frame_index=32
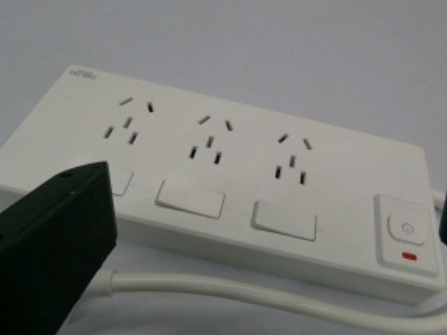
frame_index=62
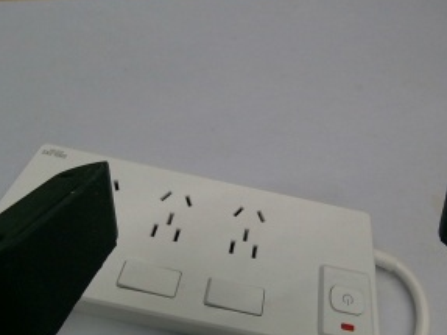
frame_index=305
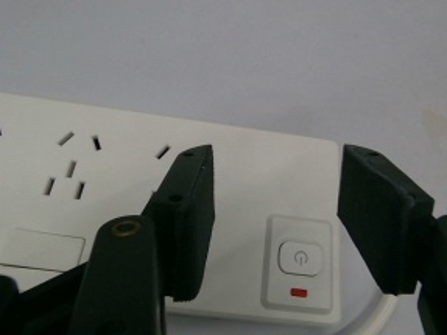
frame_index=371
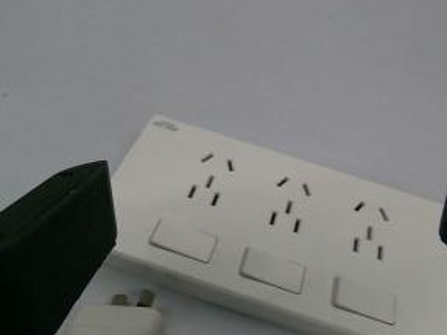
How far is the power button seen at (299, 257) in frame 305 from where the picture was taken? about 13.7 cm
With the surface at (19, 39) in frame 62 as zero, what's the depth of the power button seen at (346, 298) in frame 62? about -15.3 cm
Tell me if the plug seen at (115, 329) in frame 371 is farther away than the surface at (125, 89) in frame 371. no
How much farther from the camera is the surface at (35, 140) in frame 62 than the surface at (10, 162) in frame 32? 9.2 cm
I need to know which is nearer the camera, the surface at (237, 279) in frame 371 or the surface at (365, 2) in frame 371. the surface at (237, 279) in frame 371
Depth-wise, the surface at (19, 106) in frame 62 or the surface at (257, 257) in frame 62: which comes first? the surface at (257, 257) in frame 62
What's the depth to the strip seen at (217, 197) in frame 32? about 15.8 cm
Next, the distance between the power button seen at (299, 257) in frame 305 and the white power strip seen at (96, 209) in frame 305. about 8.7 cm
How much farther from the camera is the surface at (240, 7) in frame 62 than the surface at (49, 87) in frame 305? 19.9 cm
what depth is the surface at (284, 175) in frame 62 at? about 25.2 cm
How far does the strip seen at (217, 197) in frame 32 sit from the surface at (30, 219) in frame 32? about 9.7 cm
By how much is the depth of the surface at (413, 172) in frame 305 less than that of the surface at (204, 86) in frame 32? 5.6 cm
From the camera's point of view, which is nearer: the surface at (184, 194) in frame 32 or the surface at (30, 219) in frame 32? the surface at (30, 219) in frame 32
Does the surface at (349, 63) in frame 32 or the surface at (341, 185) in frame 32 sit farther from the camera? the surface at (349, 63) in frame 32
